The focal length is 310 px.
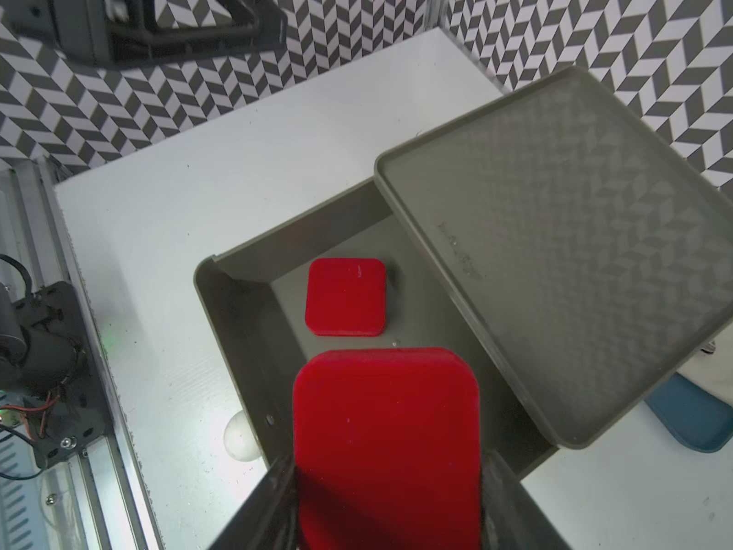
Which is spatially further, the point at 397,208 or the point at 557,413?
the point at 397,208

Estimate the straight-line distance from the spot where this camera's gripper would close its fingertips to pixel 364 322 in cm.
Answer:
13.6

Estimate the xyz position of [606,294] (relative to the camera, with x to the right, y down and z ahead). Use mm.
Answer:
(148, 12, 188)

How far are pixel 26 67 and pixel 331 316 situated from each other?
522mm

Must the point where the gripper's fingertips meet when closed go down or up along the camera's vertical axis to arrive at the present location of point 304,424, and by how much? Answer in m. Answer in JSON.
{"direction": "up", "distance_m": 0.018}

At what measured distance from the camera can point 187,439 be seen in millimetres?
339

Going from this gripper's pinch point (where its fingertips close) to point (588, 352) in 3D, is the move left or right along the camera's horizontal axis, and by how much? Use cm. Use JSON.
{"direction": "right", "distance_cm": 12.2}

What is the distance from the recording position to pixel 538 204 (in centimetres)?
21.3

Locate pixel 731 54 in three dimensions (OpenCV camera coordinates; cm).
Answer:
(37.9, -21.5, 32.4)

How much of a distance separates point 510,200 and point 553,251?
0.043 metres

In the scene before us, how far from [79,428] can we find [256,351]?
0.272 metres

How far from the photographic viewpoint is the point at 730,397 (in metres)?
0.357

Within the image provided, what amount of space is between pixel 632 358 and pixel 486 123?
176 millimetres

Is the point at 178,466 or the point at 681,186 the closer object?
the point at 681,186

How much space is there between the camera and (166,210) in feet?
1.488

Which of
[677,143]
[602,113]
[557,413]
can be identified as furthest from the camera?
[677,143]

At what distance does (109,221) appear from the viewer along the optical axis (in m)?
0.445

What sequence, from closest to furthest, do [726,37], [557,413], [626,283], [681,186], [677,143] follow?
[557,413]
[626,283]
[681,186]
[726,37]
[677,143]

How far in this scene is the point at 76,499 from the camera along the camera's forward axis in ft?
1.029

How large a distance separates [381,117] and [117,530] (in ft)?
2.020

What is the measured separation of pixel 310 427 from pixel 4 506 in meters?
0.464

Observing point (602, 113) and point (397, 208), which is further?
point (602, 113)

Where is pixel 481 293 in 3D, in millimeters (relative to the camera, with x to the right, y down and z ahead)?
(71, 11, 188)

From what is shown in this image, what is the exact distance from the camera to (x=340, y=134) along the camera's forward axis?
519mm

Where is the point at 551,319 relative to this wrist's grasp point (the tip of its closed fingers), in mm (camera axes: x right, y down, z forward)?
(105, -30, 90)

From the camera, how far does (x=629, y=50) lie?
0.395 m

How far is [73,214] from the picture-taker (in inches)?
17.66
